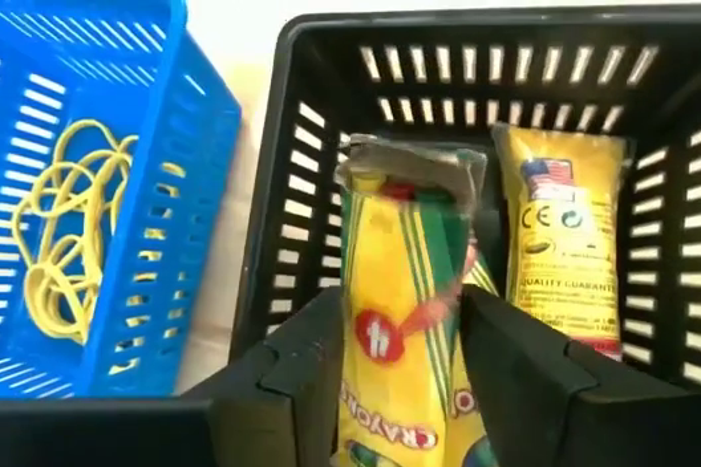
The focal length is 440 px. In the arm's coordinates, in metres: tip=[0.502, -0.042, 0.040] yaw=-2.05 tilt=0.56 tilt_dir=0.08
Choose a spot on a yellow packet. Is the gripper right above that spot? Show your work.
Yellow packet: pixel (398, 331)
Where the gripper would land: (410, 310)
Gap right in the image ≈ 0.000 m
Gap up in the image ≈ -0.004 m
Image right, in the arm's axes = (cos(yaw), sin(yaw)) = (cos(-2.05), sin(-2.05)) = (-0.461, -0.887)
Image up, in the arm's axes = (-sin(yaw), cos(yaw)) = (0.887, -0.461)
Move = gap right · image right + gap up · image up = 0.000 · (-0.461, -0.887) + (-0.004) · (0.887, -0.461) = (-0.004, 0.002) m
Target = tip + move = (0.502, -0.042) + (-0.004, 0.002) = (0.498, -0.040) m
Length of the move = √((-0.004)² + 0.002²) = 0.004 m
Lined up (within 0.02 m)? 0.004 < 0.02, so yes
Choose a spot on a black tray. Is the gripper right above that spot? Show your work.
Black tray: pixel (691, 80)
Where the gripper would land: (410, 310)
Gap right in the image ≈ 0.066 m
Gap up in the image ≈ 0.053 m
Image right, in the arm's axes = (cos(yaw), sin(yaw)) = (cos(-2.05), sin(-2.05)) = (-0.461, -0.887)
Image up, in the arm's axes = (-sin(yaw), cos(yaw)) = (0.887, -0.461)
Move = gap right · image right + gap up · image up = 0.066 · (-0.461, -0.887) + 0.053 · (0.887, -0.461) = (0.017, -0.083) m
Target = tip + move = (0.502, -0.042) + (0.017, -0.083) = (0.519, -0.125) m
Length of the move = √(0.017² + (-0.083)²) = 0.085 m
Lined up (within 0.02 m)? 0.085 ≥ 0.02, so no
